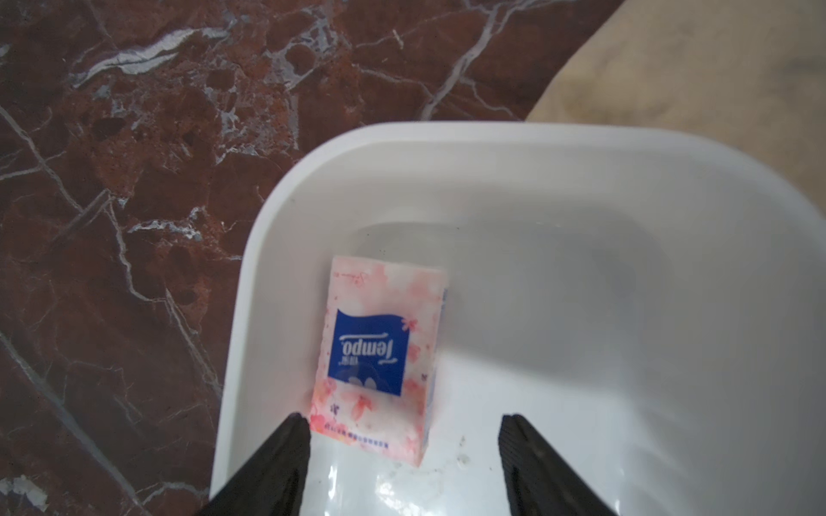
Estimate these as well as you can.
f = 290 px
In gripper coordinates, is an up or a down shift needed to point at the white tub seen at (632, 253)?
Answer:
Move the gripper up.
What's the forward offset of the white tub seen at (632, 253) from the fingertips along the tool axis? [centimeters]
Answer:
The white tub seen at (632, 253): 5.2 centimeters.
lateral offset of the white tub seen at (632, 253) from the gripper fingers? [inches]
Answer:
Approximately 3.9 inches to the right.
